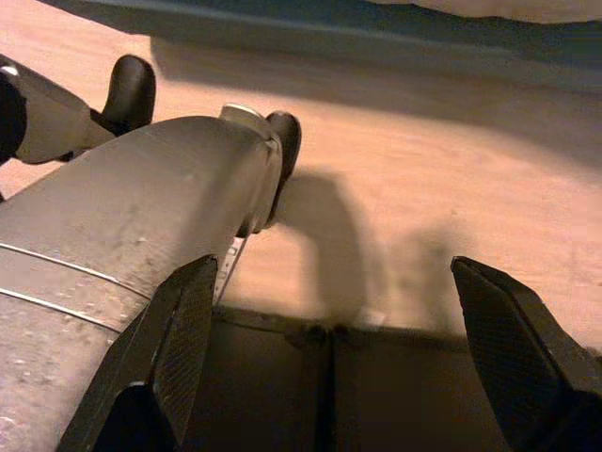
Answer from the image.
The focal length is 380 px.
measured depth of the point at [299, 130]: 53.7 cm
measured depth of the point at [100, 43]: 56.1 cm
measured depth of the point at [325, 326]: 64.2 cm
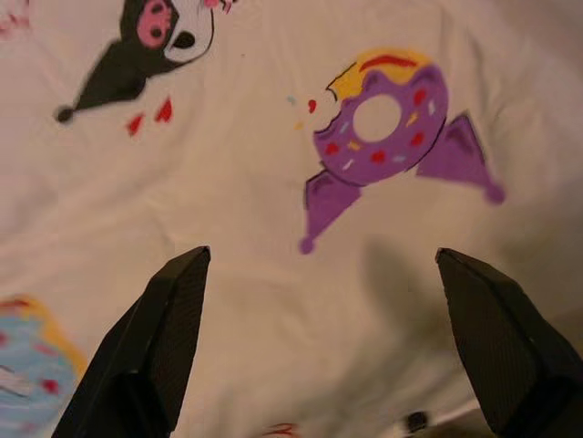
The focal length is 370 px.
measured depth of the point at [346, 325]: 18.6 cm
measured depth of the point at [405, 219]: 17.9 cm
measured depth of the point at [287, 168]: 21.2 cm
